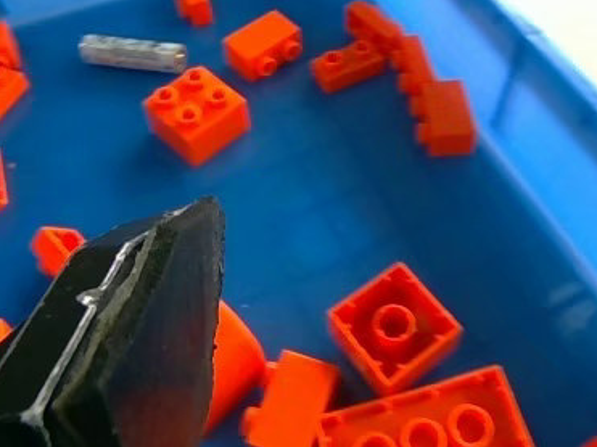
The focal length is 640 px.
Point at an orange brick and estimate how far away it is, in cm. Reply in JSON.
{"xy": [267, 41], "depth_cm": 28.8}
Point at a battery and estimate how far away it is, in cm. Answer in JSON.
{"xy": [100, 49], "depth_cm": 28.8}
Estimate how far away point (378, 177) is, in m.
0.26
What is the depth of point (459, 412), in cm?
19.1
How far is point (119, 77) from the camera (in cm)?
29.3
